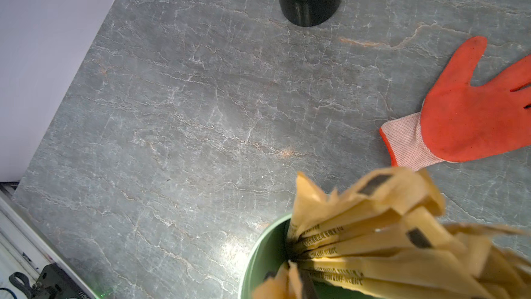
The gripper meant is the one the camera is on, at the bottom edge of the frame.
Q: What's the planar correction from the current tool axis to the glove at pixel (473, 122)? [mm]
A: 218 to the right, then 25 up
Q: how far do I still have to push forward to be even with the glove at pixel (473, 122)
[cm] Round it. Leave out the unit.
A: 18
